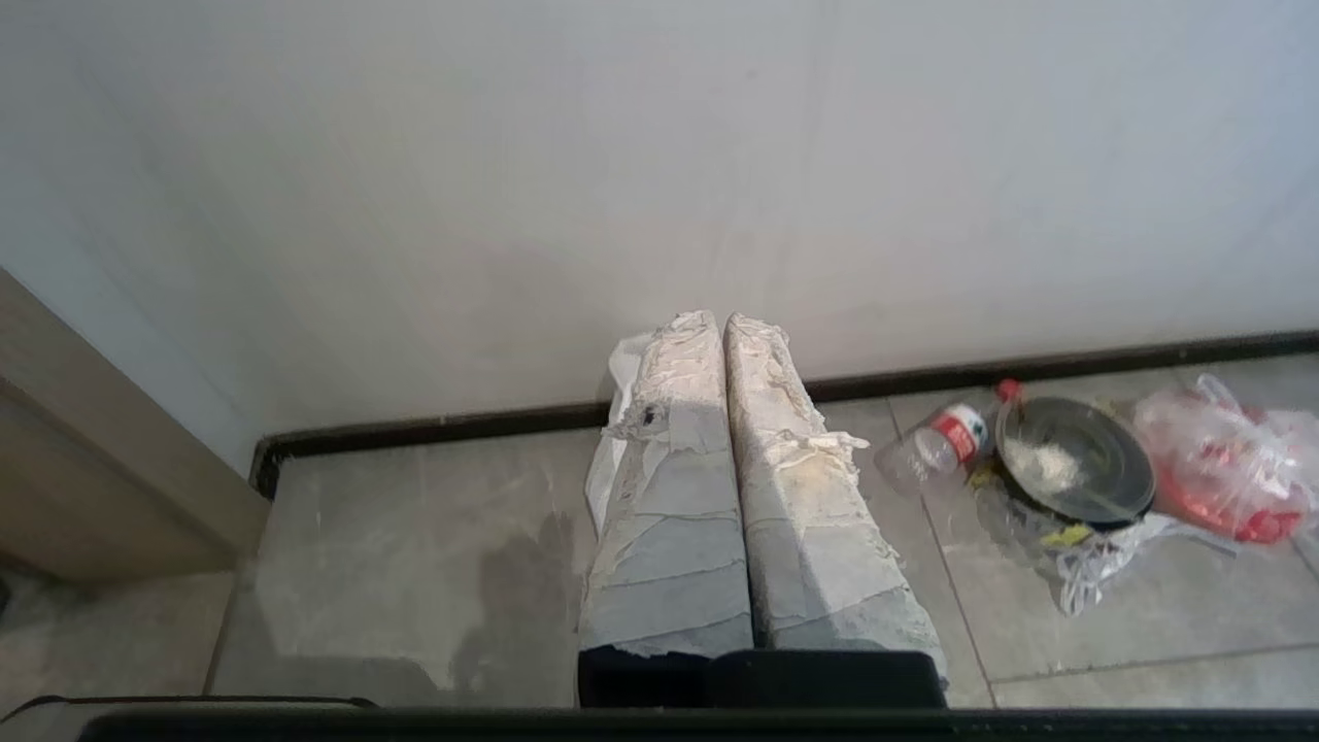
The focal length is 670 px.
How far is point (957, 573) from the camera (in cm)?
75.7
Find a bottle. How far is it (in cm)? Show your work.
Location: (950, 439)
Endpoints: (939, 412), (970, 461)
Span in pixels = sqrt((970 - 939)**2 + (461 - 412)**2) = 58 px
Physical span ~ 6.7 cm
Distance = focal length * physical span / span in pixels = 670 * 6.7 / 58 = 77.4 cm
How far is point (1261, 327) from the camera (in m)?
0.912
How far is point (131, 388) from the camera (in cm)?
61.9
